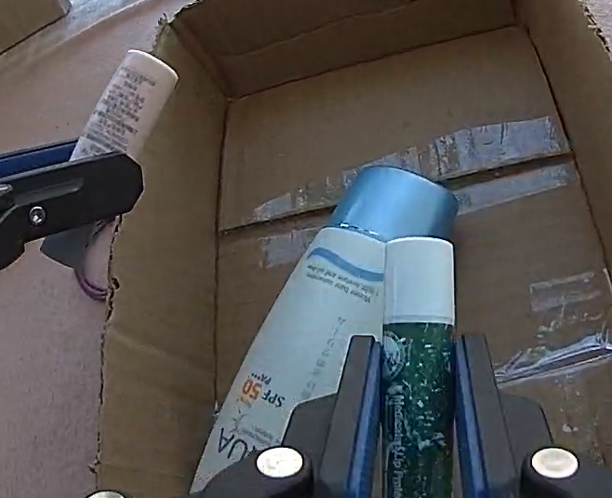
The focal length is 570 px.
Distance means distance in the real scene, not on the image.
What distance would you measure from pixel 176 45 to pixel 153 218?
87 millimetres

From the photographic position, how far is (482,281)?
197mm

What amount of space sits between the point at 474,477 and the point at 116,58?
361 millimetres

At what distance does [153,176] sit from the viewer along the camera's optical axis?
0.710 ft

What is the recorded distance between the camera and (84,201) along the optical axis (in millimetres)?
154

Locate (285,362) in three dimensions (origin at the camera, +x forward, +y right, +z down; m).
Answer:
(0.179, -0.007, 0.036)

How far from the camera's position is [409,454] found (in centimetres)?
10.7

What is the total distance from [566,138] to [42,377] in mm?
268

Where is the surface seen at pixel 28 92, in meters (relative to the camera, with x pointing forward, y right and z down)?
(0.395, -0.219, -0.113)

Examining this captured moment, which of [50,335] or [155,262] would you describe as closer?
[155,262]

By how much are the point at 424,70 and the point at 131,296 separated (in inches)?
6.23

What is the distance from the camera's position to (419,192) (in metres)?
0.192

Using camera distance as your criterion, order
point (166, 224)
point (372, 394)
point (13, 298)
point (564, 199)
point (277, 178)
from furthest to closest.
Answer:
point (13, 298)
point (277, 178)
point (166, 224)
point (564, 199)
point (372, 394)

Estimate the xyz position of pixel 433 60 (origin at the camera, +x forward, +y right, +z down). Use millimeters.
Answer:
(246, 56, -85)

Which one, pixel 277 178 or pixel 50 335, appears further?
pixel 50 335

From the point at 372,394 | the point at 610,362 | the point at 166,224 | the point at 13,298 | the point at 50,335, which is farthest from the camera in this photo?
the point at 13,298

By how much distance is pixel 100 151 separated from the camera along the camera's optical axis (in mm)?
170

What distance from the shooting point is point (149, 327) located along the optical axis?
0.639 feet

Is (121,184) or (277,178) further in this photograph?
(277,178)

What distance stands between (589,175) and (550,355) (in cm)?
6.7

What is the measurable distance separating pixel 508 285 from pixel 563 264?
0.021 m

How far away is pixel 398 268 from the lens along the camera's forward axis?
11.9cm

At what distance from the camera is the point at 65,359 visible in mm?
264
